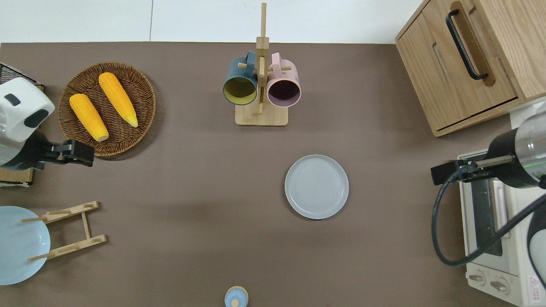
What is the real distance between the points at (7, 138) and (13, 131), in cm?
1.1
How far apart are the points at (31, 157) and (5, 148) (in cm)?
5.8
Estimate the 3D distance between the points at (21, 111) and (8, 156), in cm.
6.3
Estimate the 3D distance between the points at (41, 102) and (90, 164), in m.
0.191
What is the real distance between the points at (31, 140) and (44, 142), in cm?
2.7
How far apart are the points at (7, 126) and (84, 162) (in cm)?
16.6
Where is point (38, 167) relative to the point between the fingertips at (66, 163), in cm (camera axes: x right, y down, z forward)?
-4.0, 0.7, -1.7
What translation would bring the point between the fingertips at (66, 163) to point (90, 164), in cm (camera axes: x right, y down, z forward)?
5.0, 0.1, -0.6
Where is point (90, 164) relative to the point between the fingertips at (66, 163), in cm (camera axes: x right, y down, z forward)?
5.0, 0.2, -0.6
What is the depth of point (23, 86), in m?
0.405
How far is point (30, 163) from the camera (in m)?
0.443
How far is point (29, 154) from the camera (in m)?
0.432
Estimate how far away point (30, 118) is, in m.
0.397
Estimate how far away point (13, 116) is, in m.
0.384
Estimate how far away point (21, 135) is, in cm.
39.6
